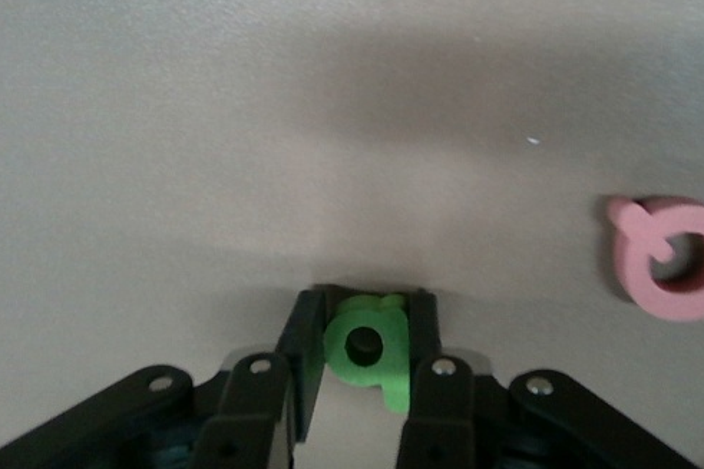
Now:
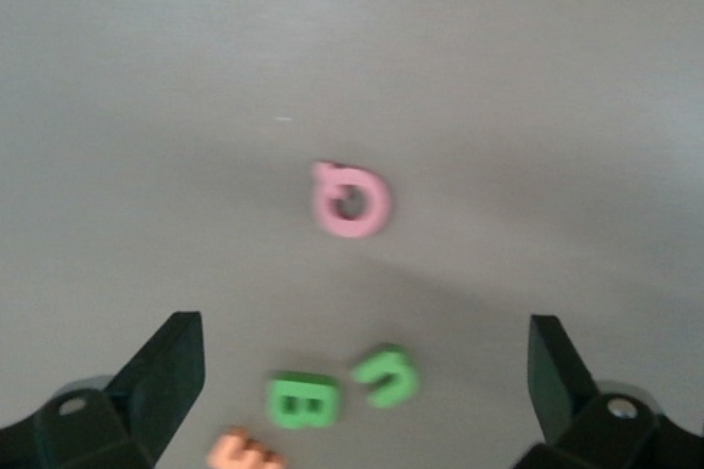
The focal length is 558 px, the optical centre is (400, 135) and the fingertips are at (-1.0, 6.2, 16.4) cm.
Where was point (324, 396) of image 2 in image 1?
out of view
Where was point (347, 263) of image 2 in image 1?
[686, 367]
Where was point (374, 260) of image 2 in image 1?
out of view
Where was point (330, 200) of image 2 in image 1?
[651, 265]
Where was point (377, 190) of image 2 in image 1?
out of view
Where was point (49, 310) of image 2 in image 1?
out of view
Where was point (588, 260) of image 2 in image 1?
out of view
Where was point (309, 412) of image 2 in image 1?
out of view
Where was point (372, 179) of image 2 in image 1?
out of view
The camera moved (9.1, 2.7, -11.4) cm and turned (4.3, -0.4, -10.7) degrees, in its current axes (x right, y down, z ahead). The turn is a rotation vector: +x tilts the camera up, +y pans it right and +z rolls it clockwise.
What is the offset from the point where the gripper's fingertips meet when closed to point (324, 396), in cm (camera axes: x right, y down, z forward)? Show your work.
Match in image 1: out of view, so can't triangulate
Estimated depth ~ 26.7 cm
Right of the camera = (x - centre x) * depth / focal length = (324 - 400) * 26.7 / 558 = -3.6 cm
Down from the camera = (y - centre y) * depth / focal length = (396 - 135) * 26.7 / 558 = 12.5 cm
From the fingertips = (right, down, depth) - fingertips = (-3.6, 12.5, 26.7) - (-1.0, 6.2, 16.4) = (-2.6, 6.3, 10.3) cm
Between the fingers? no
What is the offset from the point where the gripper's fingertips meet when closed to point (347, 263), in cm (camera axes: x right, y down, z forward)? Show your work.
Match in image 1: (686, 367)
Lens distortion: small
With the camera's turn undone = (686, 367) rotated by (-4.3, 0.4, 10.7) degrees = (648, 471)
Disparity in x = 648 - 347 = 301 px
Pixels from centre = 648 - 400 = 248 px
Depth = (focal length * move right - pixels from centre * move ahead) / disparity = (558 * 9.1 - 248 * (-11.4)) / 301 = (5077.8 - (-2827.2)) / 301 = 7905 / 301 = 26.3 cm
Right of the camera = (x - centre x) * depth / focal length = (347 - 400) * 26.3 / 558 = -2.5 cm
Down from the camera = (y - centre y) * depth / focal length = (263 - 135) * 26.3 / 558 = 6.0 cm
From the fingertips = (right, down, depth) - fingertips = (-2.5, 6.0, 26.3) - (-1.0, 6.2, 16.4) = (-1.5, -0.2, 9.9) cm
Between the fingers? no
